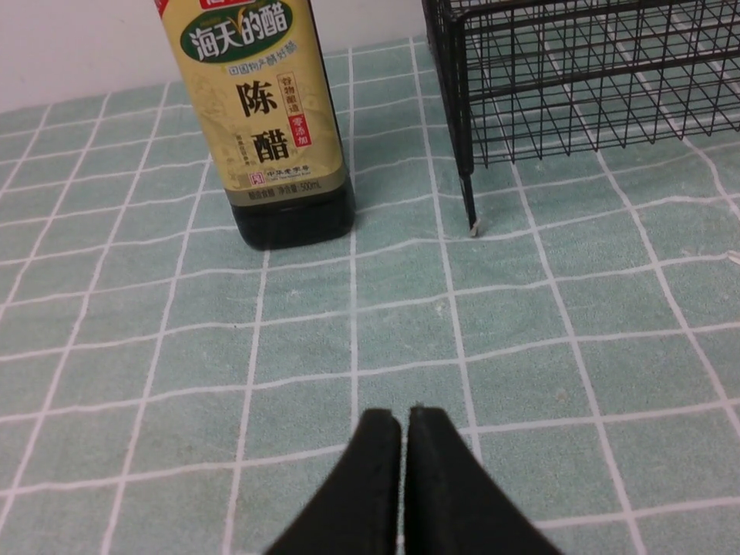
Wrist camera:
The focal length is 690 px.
**Assess if pixel (253,89) is at a larger distance from the camera than pixel (717,95). Return a boolean.**
false

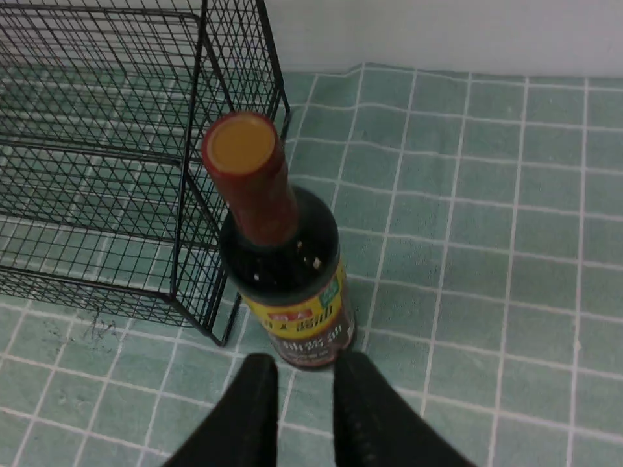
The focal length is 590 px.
**Assess if pixel (453,393) is at a larger distance from the camera than pixel (514,178). Return a boolean.**
false

